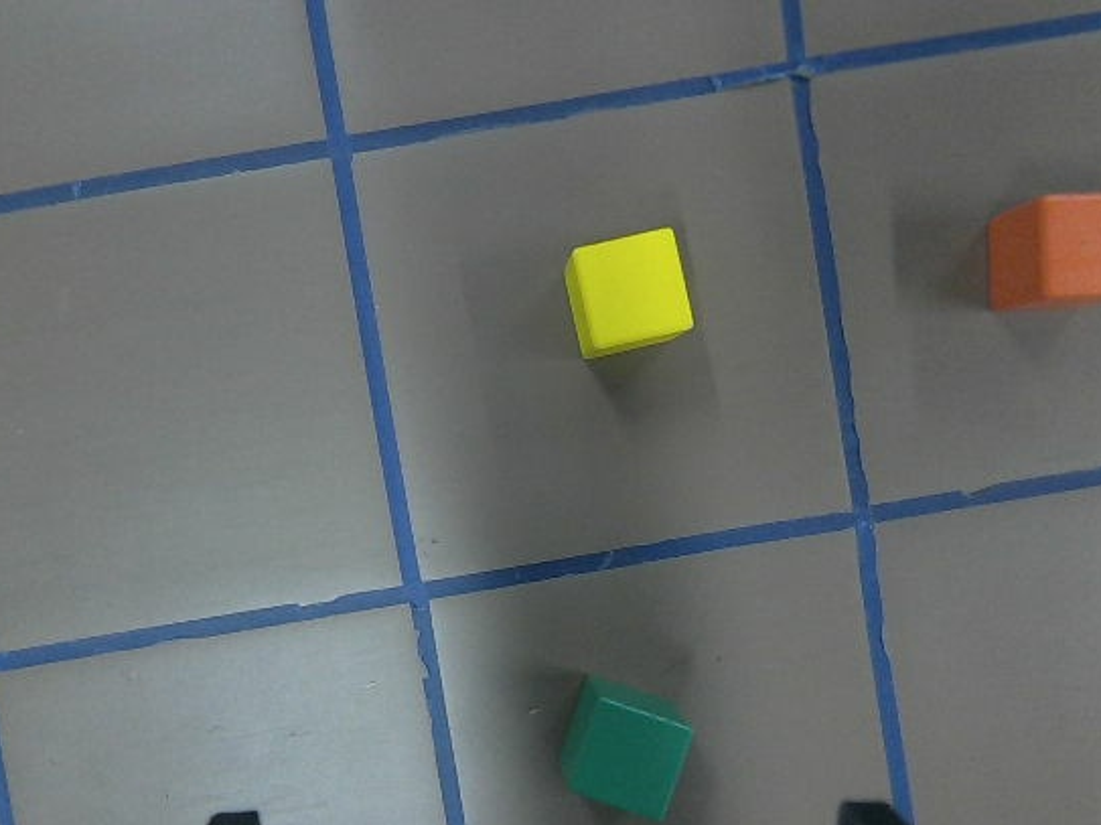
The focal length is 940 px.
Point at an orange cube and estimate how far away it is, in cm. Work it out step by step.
Position in the image: (1053, 244)
Edge pixels: (1051, 195), (1051, 307)
Span in the image = 307 - 195 = 112 px
True span ≈ 5.3 cm
Depth = focal length * true span / span in the image = 940 * 5.3 / 112 = 44.5 cm
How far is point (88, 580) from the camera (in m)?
0.501
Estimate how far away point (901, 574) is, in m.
0.501
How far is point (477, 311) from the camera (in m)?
0.495
